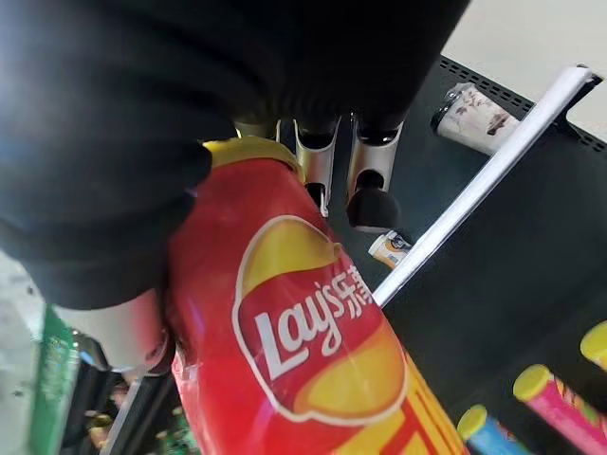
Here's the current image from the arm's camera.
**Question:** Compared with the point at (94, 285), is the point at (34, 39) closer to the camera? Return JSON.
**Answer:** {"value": true}

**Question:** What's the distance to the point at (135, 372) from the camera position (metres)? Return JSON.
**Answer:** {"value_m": 0.094}

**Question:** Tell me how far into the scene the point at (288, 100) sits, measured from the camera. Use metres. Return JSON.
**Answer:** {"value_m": 0.074}

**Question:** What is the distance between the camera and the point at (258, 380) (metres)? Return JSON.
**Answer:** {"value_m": 0.083}

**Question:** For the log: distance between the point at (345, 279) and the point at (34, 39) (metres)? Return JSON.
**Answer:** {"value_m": 0.085}

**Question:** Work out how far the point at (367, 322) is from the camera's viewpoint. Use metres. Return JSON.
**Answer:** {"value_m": 0.091}

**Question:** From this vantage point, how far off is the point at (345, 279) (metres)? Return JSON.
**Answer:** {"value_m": 0.094}

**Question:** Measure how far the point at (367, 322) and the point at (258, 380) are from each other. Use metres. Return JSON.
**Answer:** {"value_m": 0.036}

